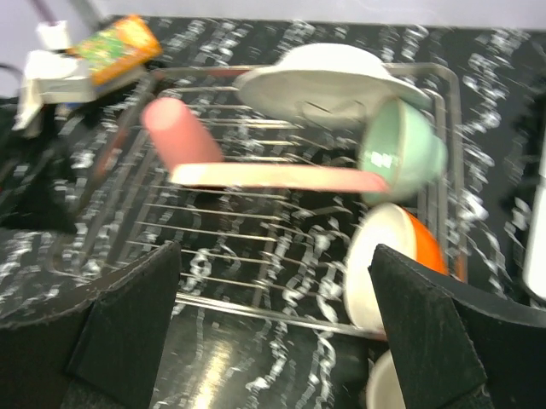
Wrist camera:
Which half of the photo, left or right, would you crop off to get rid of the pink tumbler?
left
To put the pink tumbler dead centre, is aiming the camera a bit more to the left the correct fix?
yes
